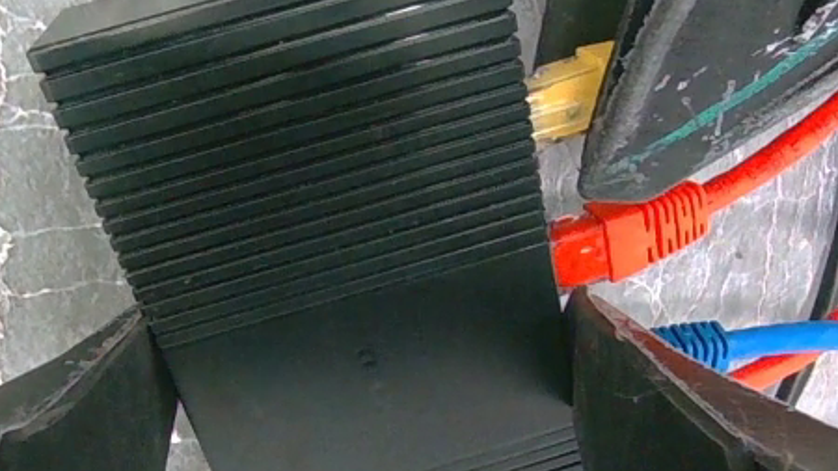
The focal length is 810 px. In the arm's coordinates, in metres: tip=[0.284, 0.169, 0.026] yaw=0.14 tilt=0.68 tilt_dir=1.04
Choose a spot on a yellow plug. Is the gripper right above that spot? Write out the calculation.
Yellow plug: at (565, 84)
Where the gripper would land: (374, 309)
Offset right in the image ≈ 0.030 m
Offset up in the image ≈ 0.042 m
Image right, in the arm's axes = (cos(yaw), sin(yaw)) = (cos(0.14), sin(0.14)) = (0.990, 0.140)
Image up, in the arm's axes = (-sin(yaw), cos(yaw)) = (-0.140, 0.990)
Move = offset right × image right + offset up × image up = 0.030 × (0.990, 0.140) + 0.042 × (-0.140, 0.990) = (0.024, 0.046) m
Goal = tip + move = (0.284, 0.169) + (0.024, 0.046) = (0.308, 0.215) m
Length of the move = √(0.024² + 0.046²) = 0.052 m
Lined up (within 0.02 m)? 0.052 ≥ 0.02, so no
